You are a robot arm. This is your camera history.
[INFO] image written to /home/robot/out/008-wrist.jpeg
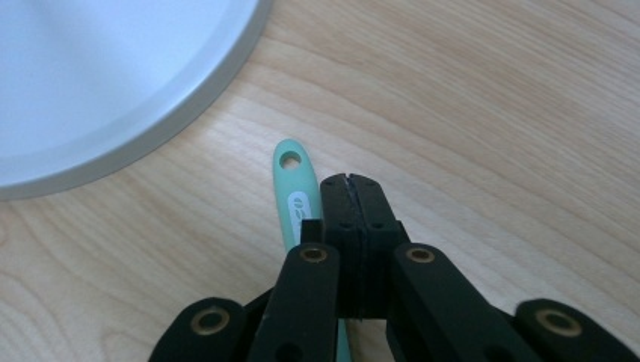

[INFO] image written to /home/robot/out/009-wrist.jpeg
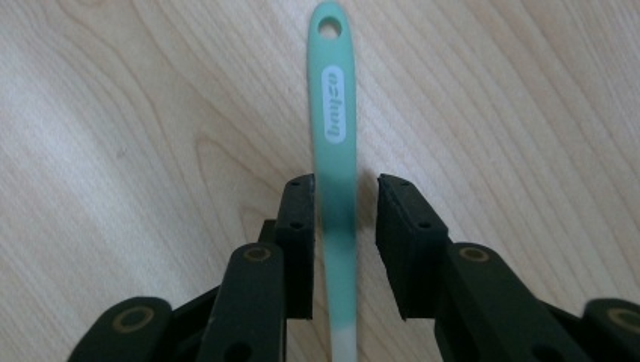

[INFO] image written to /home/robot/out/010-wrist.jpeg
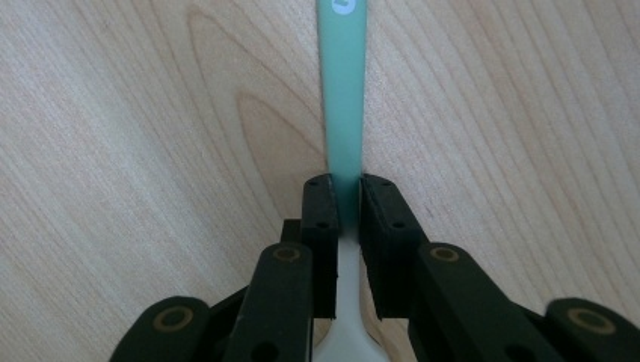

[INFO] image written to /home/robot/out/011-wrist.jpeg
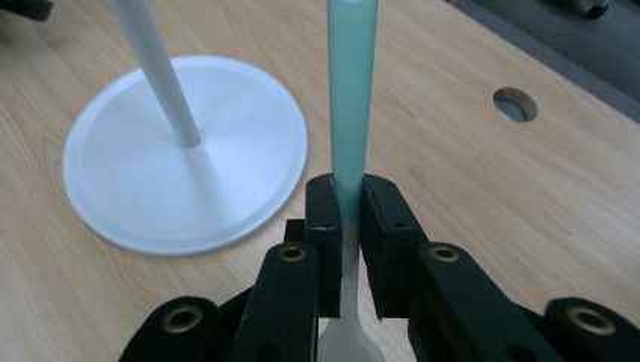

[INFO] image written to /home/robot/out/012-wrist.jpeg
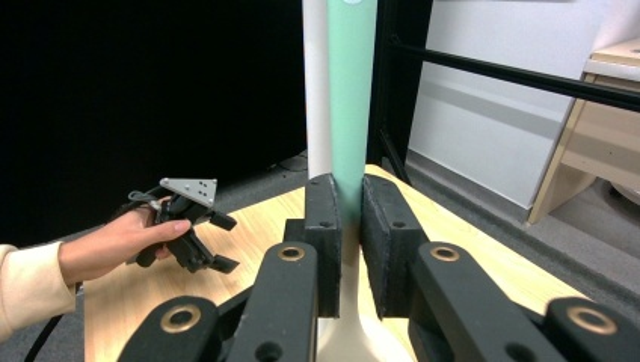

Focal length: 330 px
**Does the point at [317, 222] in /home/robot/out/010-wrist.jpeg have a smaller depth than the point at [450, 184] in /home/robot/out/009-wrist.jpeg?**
yep

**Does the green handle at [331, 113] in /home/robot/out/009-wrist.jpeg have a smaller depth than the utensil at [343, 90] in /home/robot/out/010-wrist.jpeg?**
nope

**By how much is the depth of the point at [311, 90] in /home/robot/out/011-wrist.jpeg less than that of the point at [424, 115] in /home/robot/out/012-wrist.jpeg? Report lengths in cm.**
145.8cm

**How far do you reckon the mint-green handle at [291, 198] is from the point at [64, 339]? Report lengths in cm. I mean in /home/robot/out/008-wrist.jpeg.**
approximately 9.0cm

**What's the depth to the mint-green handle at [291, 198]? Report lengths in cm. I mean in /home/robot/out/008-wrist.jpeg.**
approximately 10.2cm

